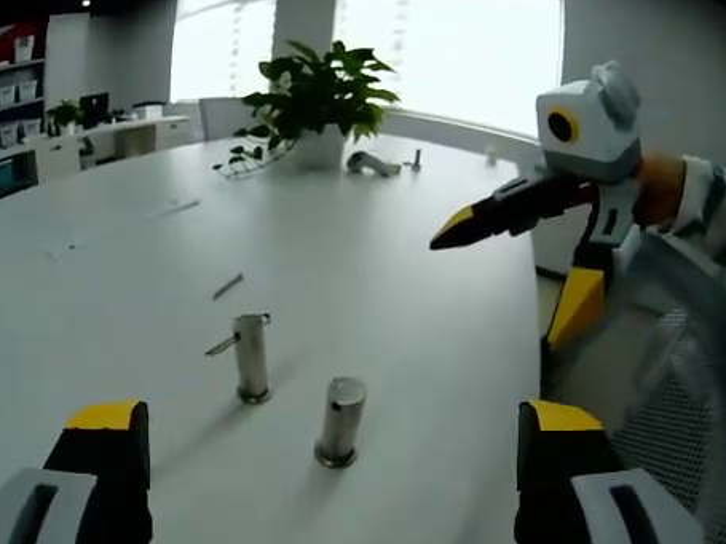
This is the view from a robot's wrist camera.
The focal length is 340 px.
how far the loose cotter pin at x=227, y=284 from the potted plant at x=313, y=109
Reply in plain English.

Approximately 62.4 centimetres.

Tell me how far into the scene the spot at x=536, y=415 sits, measured from the camera. Reply in plain English.

The spot at x=536, y=415 sits about 9.3 centimetres away.

40 centimetres — is the potted plant at x=313, y=109 closer than that to the camera? (Y/N)

N

Is the loose cotter pin at x=227, y=284 at a shallower depth than the spot at x=265, y=415? (Y/N)

N

Find the depth of the spot at x=37, y=291. Reply in plain English.

Approximately 25.6 centimetres.

